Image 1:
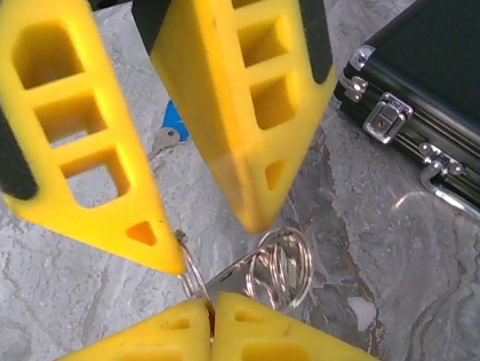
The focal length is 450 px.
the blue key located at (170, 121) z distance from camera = 35.3 centimeters
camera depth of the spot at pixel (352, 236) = 33.4 centimeters
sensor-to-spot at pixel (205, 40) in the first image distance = 9.1 centimeters
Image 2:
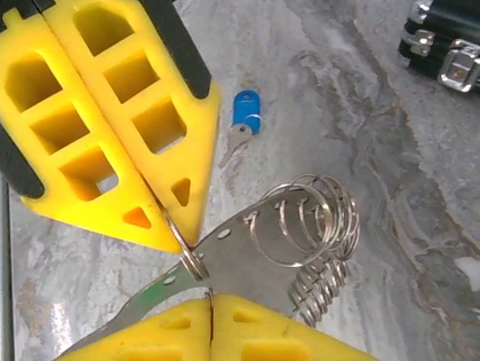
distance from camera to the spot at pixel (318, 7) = 44.0 centimeters
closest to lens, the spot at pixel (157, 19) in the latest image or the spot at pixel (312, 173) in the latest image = the spot at pixel (157, 19) in the latest image
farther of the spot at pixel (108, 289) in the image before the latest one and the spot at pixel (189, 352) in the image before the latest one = the spot at pixel (108, 289) in the image before the latest one
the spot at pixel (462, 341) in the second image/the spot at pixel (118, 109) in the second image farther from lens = the spot at pixel (462, 341) in the second image
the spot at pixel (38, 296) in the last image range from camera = 29.7 centimeters
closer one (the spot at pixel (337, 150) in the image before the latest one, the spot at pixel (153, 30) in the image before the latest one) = the spot at pixel (153, 30) in the image before the latest one
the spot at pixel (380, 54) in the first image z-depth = 35.1 centimeters
